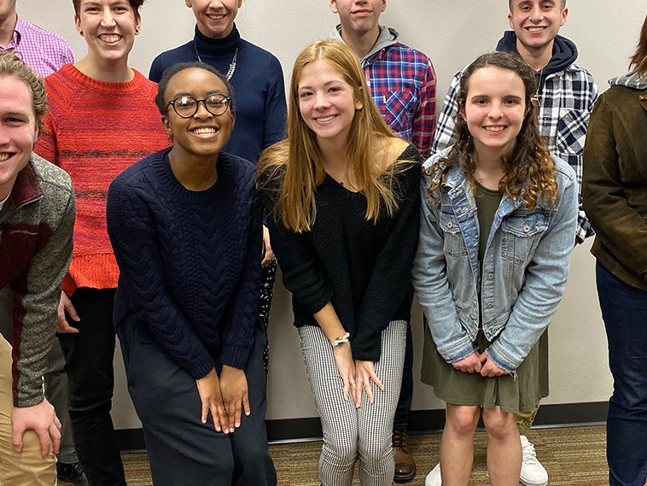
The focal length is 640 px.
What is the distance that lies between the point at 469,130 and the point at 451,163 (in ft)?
0.34

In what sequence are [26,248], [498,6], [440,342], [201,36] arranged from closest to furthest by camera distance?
1. [26,248]
2. [440,342]
3. [201,36]
4. [498,6]

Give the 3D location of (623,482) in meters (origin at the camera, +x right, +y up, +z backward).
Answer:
(0.95, -0.75, -2.04)

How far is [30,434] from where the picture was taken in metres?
1.64

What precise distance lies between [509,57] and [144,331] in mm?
1242

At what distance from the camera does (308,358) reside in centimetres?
187

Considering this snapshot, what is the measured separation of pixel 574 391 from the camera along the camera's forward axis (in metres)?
2.86

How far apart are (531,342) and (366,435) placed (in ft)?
1.72

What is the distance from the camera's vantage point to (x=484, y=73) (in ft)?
5.59

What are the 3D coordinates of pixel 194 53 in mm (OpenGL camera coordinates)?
(-450, 660, -2199)

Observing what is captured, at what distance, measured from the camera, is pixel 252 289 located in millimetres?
1790

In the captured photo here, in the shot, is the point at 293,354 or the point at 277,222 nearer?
the point at 277,222

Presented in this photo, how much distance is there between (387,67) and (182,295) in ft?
3.79

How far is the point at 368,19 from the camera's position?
7.35ft

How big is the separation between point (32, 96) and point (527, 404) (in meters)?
1.52

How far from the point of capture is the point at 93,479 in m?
2.08

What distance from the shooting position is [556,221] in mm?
1768

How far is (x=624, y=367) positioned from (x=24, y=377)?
1.72 m

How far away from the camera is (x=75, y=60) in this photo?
8.33 ft

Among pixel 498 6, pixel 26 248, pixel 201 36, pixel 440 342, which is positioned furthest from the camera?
pixel 498 6

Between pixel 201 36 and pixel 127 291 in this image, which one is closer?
pixel 127 291

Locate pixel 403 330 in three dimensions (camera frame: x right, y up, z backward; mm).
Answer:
(236, -259, -1892)

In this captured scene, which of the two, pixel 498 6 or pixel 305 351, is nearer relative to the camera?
pixel 305 351
